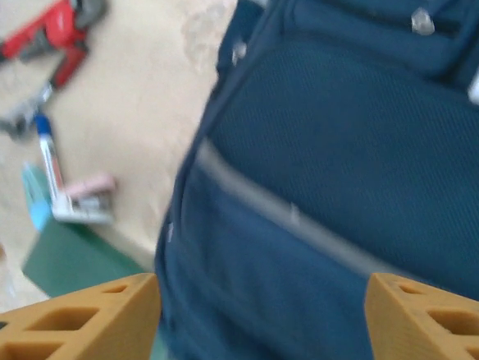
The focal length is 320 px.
After mirroring the image left-to-right, on which side of the gripper, right or left, would the blue-and-white pen seen at (50, 161) sit?
Options: left | right
right
Suppose a robot must pull the small pink stapler seen at (86, 186), not push it, so it lines up with the image centre. Which side of the small pink stapler seen at (86, 186) should the gripper hold, right or left?
Options: right | left
right
